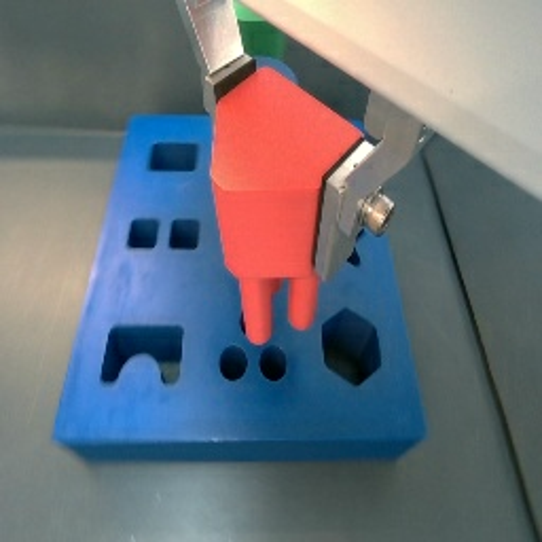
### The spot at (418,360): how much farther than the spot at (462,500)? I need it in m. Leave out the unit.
0.044

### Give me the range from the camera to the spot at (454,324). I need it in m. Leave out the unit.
0.294

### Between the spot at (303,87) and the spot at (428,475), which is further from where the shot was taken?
spot at (303,87)

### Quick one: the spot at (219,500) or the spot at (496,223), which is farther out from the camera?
spot at (496,223)

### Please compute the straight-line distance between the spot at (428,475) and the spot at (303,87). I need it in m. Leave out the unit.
0.299

